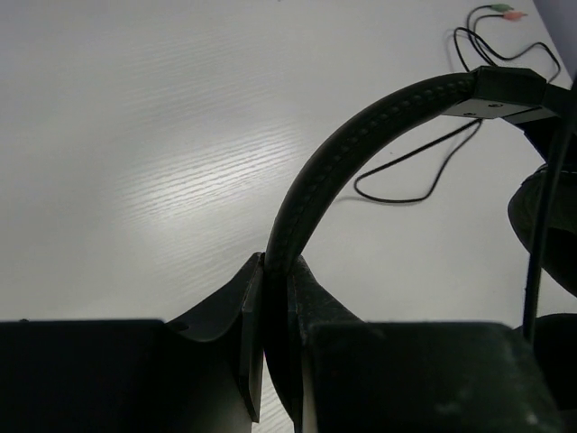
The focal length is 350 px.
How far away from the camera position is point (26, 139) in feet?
0.846

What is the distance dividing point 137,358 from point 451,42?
0.543 metres

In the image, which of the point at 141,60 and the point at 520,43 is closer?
the point at 141,60

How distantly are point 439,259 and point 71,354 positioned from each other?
392 millimetres

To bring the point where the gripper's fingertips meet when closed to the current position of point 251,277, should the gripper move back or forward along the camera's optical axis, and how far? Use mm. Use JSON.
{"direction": "back", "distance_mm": 39}

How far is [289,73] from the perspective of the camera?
355mm

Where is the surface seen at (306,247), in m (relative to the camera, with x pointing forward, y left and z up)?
(0.324, -0.014, -0.024)

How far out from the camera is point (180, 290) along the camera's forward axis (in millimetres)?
277

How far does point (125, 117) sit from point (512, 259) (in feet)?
1.459

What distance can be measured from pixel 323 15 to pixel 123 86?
23.0cm

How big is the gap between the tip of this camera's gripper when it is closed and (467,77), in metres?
0.096

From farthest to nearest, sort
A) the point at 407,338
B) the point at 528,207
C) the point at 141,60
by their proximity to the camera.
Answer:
the point at 141,60
the point at 528,207
the point at 407,338

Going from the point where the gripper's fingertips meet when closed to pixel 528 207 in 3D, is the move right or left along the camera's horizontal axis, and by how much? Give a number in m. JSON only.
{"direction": "right", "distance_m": 0.107}

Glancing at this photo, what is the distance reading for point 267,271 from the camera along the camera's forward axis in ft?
0.383

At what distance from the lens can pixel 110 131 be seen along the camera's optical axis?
11.04 inches

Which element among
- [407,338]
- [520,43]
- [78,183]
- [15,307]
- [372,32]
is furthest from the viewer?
[520,43]

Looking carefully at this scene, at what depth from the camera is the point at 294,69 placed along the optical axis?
35.8 centimetres

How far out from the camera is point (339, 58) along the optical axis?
15.10 inches

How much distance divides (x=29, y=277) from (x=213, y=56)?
0.779 feet

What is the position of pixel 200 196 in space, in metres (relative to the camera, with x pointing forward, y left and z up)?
(0.297, 0.076, 0.021)

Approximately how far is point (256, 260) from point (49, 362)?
99mm

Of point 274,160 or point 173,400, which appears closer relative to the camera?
point 173,400

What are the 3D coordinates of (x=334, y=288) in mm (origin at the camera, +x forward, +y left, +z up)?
(327, -41, -62)

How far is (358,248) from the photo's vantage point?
0.345m

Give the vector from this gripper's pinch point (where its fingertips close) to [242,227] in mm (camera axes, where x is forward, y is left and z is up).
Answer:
(156, 37, 11)

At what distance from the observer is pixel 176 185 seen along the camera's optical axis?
0.292 meters

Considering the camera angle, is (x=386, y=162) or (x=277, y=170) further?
(x=386, y=162)
